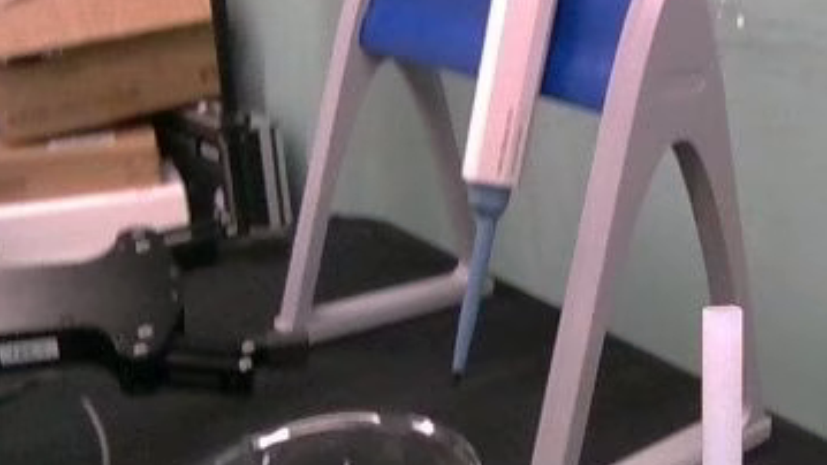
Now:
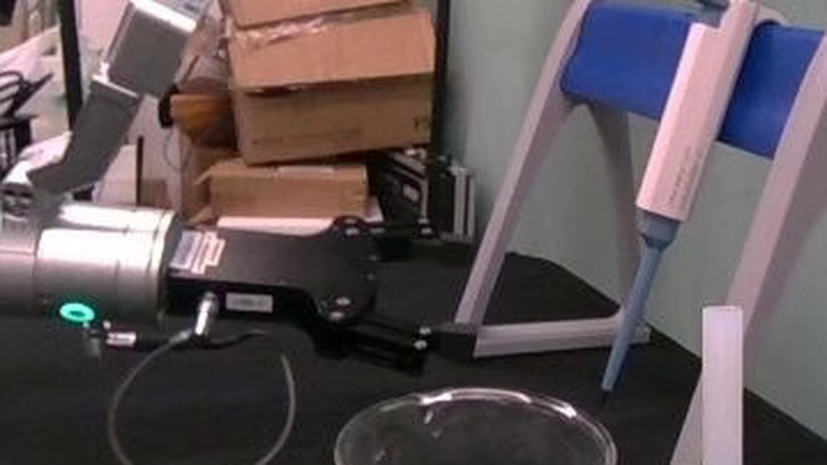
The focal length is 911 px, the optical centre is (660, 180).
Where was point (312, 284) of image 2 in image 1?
[103, 317]
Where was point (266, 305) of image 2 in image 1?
[50, 350]
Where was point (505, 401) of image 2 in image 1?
[353, 427]
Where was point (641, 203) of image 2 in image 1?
[468, 173]
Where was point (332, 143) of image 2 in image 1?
[108, 108]
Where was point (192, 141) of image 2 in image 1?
out of view
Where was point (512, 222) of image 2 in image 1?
[328, 195]
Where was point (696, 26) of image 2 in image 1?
out of view
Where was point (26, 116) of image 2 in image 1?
out of view
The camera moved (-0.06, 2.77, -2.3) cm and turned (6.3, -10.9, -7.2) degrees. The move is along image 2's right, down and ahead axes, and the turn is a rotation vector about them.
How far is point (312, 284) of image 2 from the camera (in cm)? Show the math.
Same point in image 1: (103, 317)
Lens distortion: small
Without the rotation = (103, 317) rotated by (-6.3, 10.9, 7.2) degrees = (294, 348)
Disparity in y = 348 - 284 = 64 px
Pixels from centre = 348 - 180 = 168 px
Depth = (focal length · move down - pixels from centre · move ahead) / disparity = (911 · 2.77 - 168 · (-2.3)) / 64 = (2523.47 - (-386.4)) / 64 = 2909.87 / 64 = 45.5 cm
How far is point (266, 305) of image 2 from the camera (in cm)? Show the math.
Same point in image 1: (50, 350)
Lens distortion: small
Without the rotation = (50, 350) rotated by (-6.3, 10.9, 7.2) degrees = (245, 371)
Disparity in y = 371 - 305 = 66 px
Pixels from centre = 371 - 180 = 191 px
Depth = (focal length · move down - pixels from centre · move ahead) / disparity = (911 · 2.77 - 191 · (-2.3)) / 66 = (2523.47 - (-439.3)) / 66 = 2962.77 / 66 = 44.9 cm
